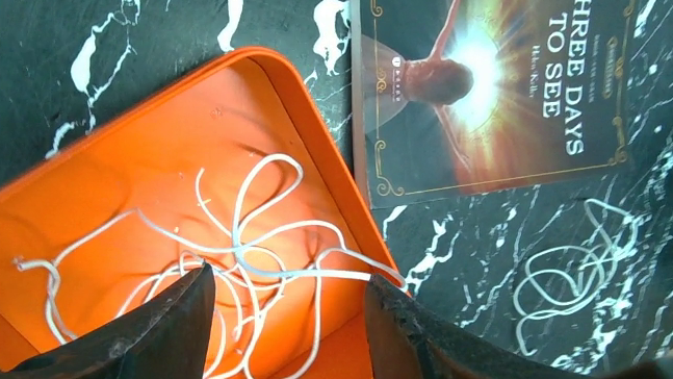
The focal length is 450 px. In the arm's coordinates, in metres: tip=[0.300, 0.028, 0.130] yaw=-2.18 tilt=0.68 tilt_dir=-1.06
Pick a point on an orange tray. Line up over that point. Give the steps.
Orange tray: pixel (234, 116)
Spot straight below the gripper: (221, 198)
Error right in the picture ≈ 0.008 m
Error up in the picture ≈ 0.045 m
Picture right, in the arm's axes = (cos(yaw), sin(yaw)) = (cos(-2.18), sin(-2.18)) = (-0.572, -0.820)
Picture up, in the arm's axes = (-sin(yaw), cos(yaw)) = (0.820, -0.572)
Move = error right * picture right + error up * picture up = 0.008 * (-0.572, -0.820) + 0.045 * (0.820, -0.572) = (0.032, -0.032) m
New position = tip + move = (0.300, 0.028) + (0.032, -0.032) = (0.332, -0.004) m
Length of the move = sqrt(0.032^2 + (-0.032)^2) = 0.045 m
Lined up before moving (within 0.02 m)? 0.045 >= 0.02, so no
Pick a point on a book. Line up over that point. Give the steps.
Book: pixel (489, 52)
Spot straight below the gripper: (221, 198)
Error right in the picture ≈ 0.164 m
Error up in the picture ≈ 0.081 m
Picture right, in the arm's axes = (cos(yaw), sin(yaw)) = (cos(-2.18), sin(-2.18)) = (-0.572, -0.820)
Picture up, in the arm's axes = (-sin(yaw), cos(yaw)) = (0.820, -0.572)
Move = error right * picture right + error up * picture up = 0.164 * (-0.572, -0.820) + 0.081 * (0.820, -0.572) = (-0.027, -0.181) m
New position = tip + move = (0.300, 0.028) + (-0.027, -0.181) = (0.273, -0.153) m
Length of the move = sqrt((-0.027)^2 + (-0.181)^2) = 0.183 m
Lined up before moving (within 0.02 m)? 0.183 >= 0.02, so no
